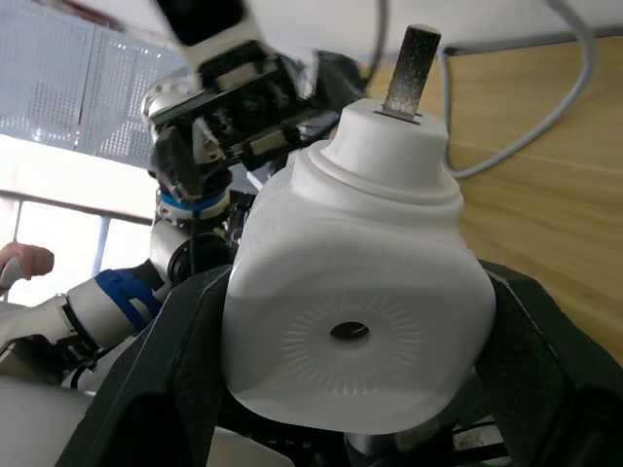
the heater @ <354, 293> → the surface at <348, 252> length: 1.0 cm
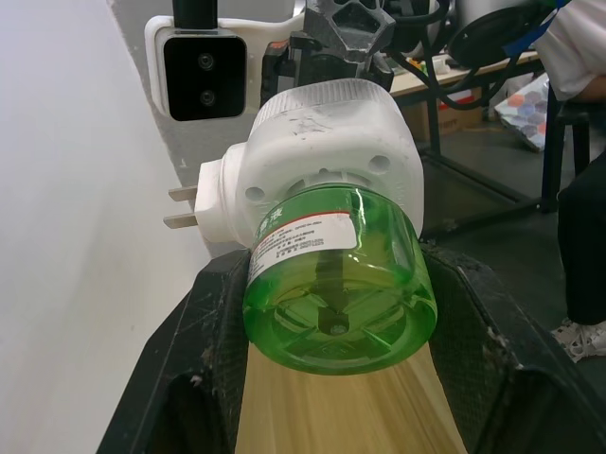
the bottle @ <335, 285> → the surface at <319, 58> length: 10.7 cm
